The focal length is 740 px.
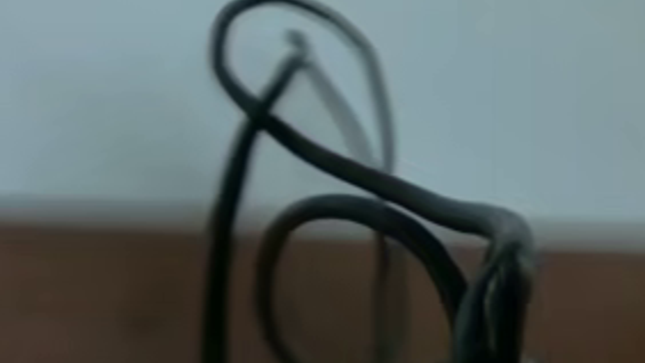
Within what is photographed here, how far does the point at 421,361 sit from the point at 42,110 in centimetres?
30.0

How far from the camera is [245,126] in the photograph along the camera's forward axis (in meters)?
0.505

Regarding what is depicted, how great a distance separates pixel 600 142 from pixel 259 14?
0.950ft

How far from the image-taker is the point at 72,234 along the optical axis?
550 millimetres

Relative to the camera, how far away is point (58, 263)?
1.744 ft

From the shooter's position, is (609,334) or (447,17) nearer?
(447,17)

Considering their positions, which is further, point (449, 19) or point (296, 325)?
point (296, 325)

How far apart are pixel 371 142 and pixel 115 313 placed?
201 millimetres

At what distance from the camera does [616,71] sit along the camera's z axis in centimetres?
50.9

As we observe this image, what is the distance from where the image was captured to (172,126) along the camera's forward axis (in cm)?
49.8

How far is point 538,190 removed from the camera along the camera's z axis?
596 millimetres

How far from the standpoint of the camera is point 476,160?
55.9 centimetres

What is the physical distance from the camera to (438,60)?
0.483 meters

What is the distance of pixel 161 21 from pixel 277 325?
22.1 cm

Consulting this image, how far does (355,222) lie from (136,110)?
0.629 ft

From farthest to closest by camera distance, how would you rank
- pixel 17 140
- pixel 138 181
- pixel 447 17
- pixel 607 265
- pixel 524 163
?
pixel 607 265 > pixel 524 163 > pixel 138 181 > pixel 17 140 > pixel 447 17

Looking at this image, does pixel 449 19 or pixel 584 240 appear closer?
pixel 449 19

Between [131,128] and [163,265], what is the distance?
10.8cm

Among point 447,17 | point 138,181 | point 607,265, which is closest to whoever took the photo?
point 447,17

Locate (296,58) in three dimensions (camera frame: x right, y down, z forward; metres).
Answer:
(-0.014, -0.076, 0.469)

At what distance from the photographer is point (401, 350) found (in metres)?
0.545

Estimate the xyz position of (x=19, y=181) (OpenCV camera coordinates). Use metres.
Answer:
(-0.187, -0.001, 0.516)

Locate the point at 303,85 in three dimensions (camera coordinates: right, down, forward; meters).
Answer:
(-0.010, -0.062, 0.485)
